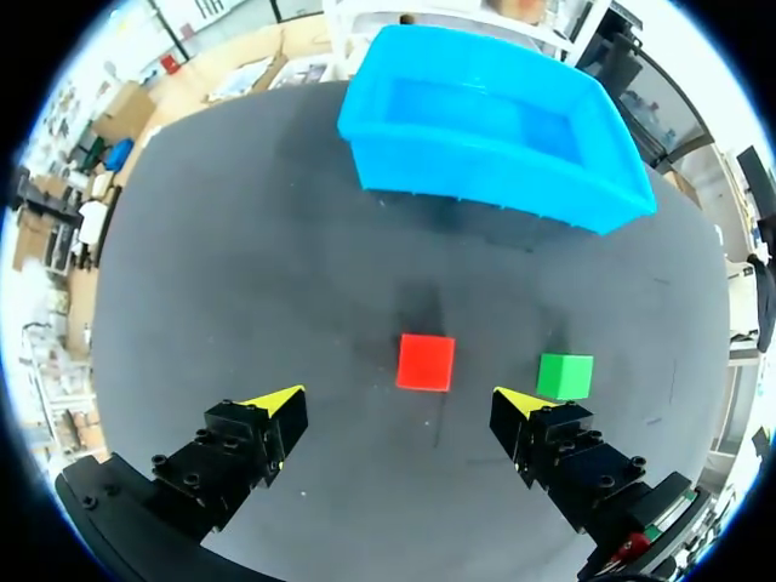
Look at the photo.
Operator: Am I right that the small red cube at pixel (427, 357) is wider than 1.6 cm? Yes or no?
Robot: yes
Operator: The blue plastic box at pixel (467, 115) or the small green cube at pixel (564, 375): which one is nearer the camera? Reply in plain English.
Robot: The small green cube, I think.
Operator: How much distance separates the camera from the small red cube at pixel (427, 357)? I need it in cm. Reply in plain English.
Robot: Maybe 14 cm.
